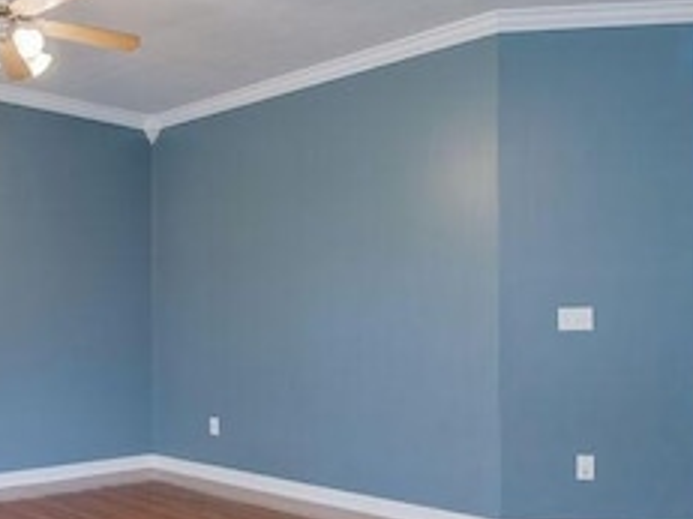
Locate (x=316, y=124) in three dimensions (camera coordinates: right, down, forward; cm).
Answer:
(-23, -83, 535)

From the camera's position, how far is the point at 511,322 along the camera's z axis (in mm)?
4657

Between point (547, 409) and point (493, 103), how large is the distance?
1593 mm

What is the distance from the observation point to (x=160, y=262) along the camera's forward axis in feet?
20.0

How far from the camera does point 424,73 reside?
4937mm

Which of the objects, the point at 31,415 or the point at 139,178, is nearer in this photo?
the point at 31,415

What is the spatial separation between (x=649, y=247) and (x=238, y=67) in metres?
2.42

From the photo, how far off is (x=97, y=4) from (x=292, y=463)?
9.85 ft

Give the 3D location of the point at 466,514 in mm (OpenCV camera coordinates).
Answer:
(582, 1350, 4638)

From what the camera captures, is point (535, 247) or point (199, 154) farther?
point (199, 154)

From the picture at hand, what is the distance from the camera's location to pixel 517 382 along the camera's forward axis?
4639 millimetres

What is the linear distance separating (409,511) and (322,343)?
1104mm

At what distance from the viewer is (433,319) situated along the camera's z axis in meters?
4.85

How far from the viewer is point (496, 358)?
4.64 m

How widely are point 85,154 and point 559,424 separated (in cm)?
344

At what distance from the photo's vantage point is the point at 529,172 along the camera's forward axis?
15.5 ft

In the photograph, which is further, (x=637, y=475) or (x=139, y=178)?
(x=139, y=178)

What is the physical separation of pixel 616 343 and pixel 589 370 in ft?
0.60

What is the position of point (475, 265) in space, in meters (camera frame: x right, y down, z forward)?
(0.62, 0.04, 4.74)

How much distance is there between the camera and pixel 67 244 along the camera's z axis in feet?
18.1

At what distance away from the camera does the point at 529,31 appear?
4.69 m
